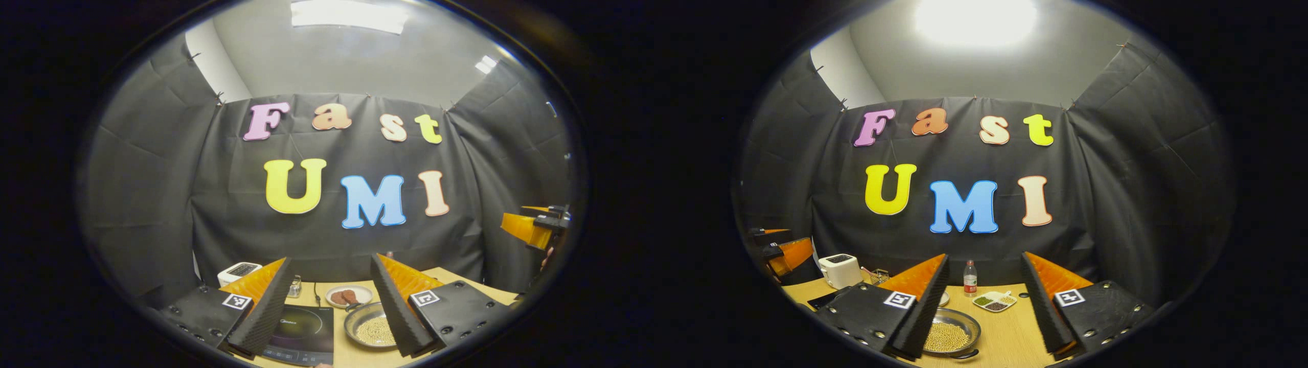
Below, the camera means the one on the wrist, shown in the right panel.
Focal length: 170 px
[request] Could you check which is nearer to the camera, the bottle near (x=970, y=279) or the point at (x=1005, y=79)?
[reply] The bottle near (x=970, y=279).
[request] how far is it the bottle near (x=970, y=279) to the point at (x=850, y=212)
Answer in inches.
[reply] 30.9 inches.
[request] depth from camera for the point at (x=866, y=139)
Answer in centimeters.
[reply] 84.9 centimeters.
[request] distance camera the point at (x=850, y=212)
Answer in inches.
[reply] 28.4 inches.
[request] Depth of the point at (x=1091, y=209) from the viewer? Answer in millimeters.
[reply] 708 millimeters.
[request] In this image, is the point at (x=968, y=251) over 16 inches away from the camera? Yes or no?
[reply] Yes.
